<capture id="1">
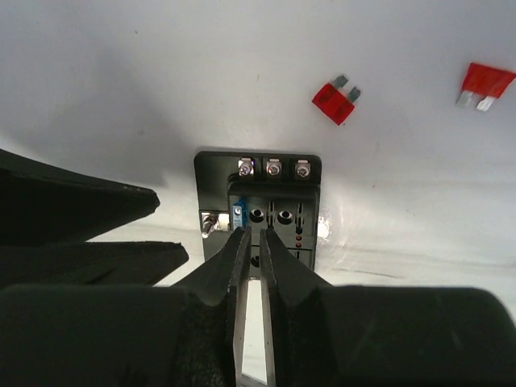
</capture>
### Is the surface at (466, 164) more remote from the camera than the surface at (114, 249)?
yes

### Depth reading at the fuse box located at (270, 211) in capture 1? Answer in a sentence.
The depth is 0.167 m.

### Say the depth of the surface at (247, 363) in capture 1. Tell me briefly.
Depth: 0.258 m.

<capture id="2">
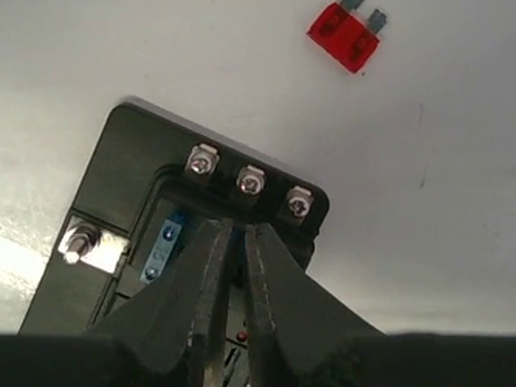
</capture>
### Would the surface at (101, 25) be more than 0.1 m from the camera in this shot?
yes

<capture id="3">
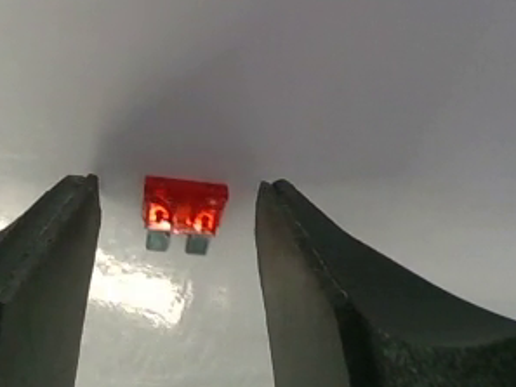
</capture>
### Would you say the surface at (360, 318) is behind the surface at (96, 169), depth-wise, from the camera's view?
no

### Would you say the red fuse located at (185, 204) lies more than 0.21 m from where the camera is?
no

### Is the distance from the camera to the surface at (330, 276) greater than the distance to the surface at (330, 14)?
no

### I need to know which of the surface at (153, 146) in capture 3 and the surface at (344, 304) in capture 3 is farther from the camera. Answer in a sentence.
The more distant is the surface at (153, 146) in capture 3.

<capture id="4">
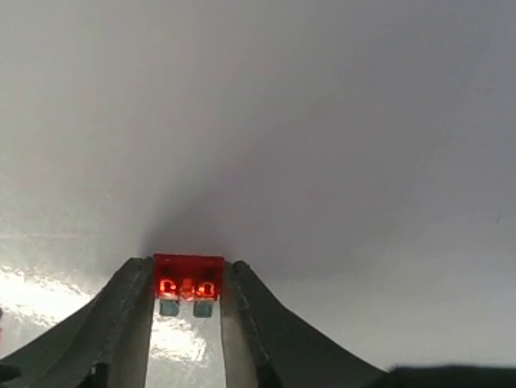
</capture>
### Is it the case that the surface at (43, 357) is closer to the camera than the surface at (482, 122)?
yes

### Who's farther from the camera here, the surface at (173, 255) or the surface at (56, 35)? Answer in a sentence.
The surface at (173, 255) is further away.

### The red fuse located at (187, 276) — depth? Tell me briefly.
About 0.147 m.

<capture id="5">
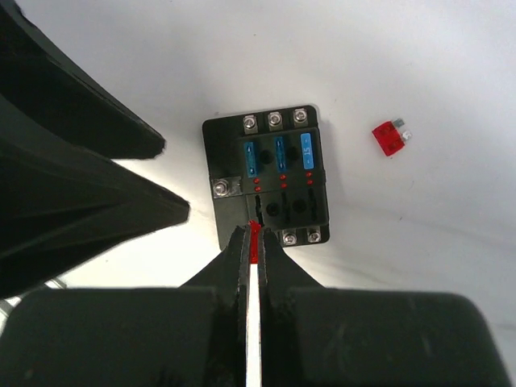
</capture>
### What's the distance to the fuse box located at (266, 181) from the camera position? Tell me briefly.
0.184 m, roughly.

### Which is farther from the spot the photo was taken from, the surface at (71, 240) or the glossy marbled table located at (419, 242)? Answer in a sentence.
The glossy marbled table located at (419, 242) sits farther back.

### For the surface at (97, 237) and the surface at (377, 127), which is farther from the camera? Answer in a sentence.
The farther one is the surface at (377, 127).

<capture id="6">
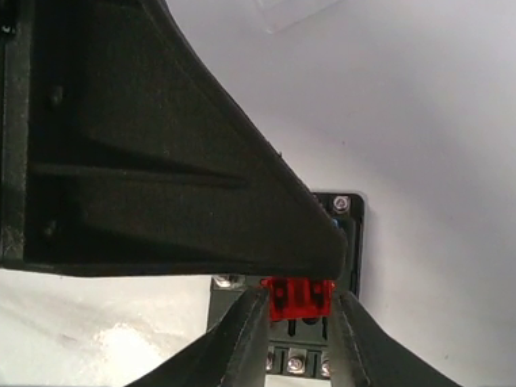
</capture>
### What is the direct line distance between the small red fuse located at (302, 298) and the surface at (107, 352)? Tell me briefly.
About 0.157 m apart.

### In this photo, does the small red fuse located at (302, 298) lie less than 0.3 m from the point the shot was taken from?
yes

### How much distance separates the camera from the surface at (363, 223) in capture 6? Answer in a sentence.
Its depth is about 0.242 m.

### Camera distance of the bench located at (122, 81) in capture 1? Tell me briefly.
0.169 m from the camera.

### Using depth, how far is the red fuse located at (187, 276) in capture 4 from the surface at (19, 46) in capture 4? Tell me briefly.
Close to 0.071 m.

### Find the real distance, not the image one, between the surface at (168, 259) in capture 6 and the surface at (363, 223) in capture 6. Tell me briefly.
Around 0.134 m, point to point.

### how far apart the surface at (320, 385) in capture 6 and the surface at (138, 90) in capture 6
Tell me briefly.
Best guess: 0.162 m.

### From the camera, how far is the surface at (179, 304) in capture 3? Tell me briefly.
About 0.173 m.

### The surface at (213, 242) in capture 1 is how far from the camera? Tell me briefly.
Close to 0.200 m.

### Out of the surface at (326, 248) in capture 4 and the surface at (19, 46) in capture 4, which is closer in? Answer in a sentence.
The surface at (19, 46) in capture 4 is the nearer one.

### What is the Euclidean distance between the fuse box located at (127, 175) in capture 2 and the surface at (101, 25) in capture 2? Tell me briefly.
roughly 0.044 m

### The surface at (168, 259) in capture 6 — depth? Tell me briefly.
Approximately 0.127 m.

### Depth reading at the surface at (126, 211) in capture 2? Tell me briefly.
Approximately 0.182 m.

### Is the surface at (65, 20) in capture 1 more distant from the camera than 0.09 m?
yes

